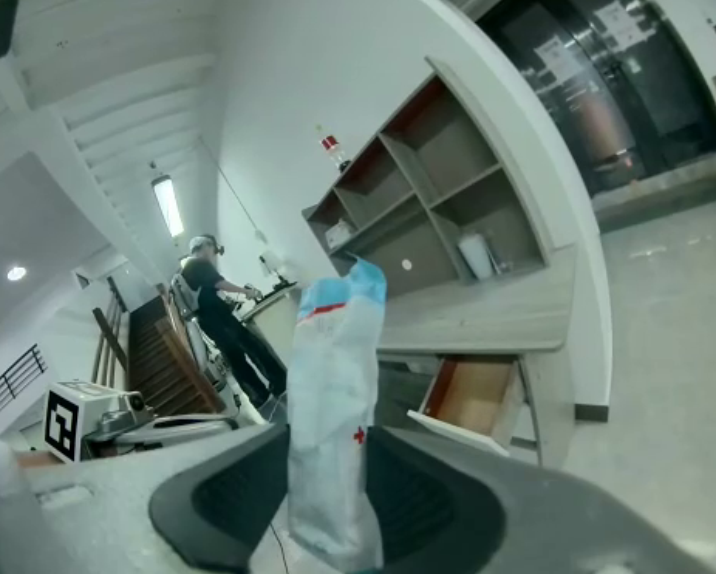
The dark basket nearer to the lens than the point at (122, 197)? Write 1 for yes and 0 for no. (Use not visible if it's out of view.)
not visible
